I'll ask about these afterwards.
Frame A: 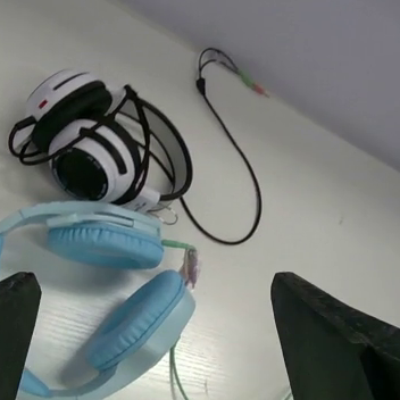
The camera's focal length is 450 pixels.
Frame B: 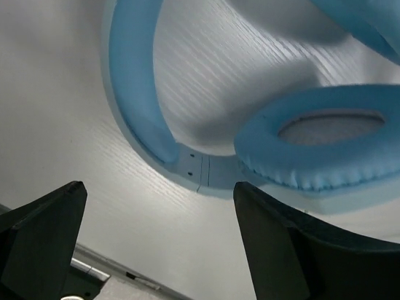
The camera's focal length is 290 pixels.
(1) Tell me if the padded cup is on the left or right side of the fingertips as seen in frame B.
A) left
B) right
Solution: B)
